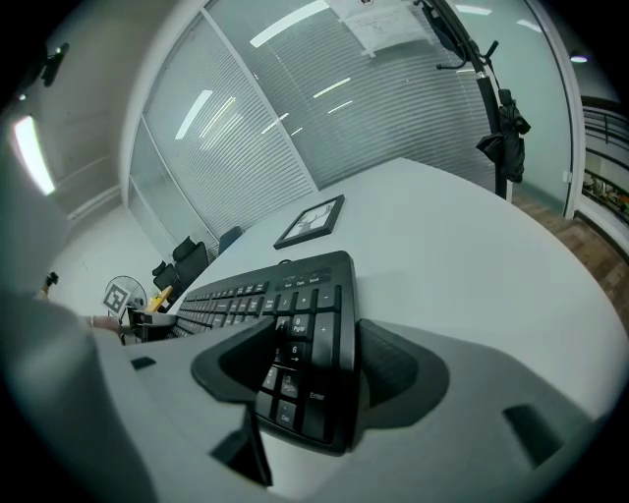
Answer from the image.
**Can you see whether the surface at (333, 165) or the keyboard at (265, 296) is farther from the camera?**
surface at (333, 165)

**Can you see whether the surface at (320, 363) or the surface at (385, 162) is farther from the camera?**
surface at (385, 162)

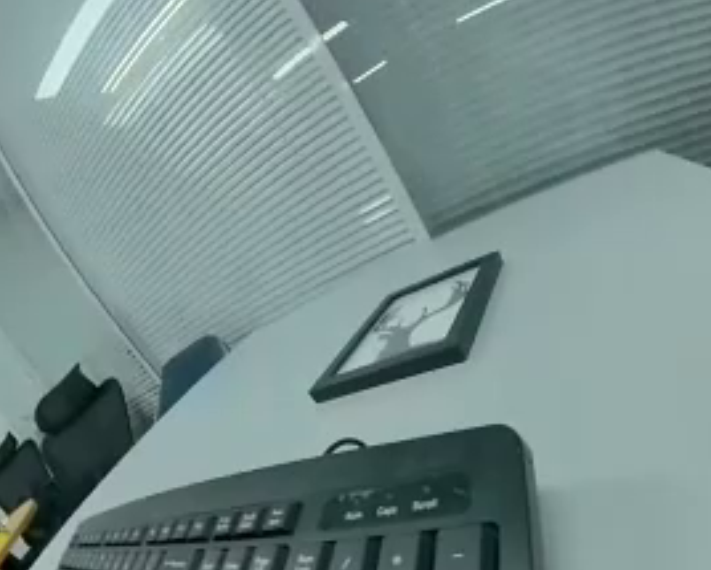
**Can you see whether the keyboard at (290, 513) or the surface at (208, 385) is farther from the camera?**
surface at (208, 385)

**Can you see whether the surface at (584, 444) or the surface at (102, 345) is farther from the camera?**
surface at (102, 345)

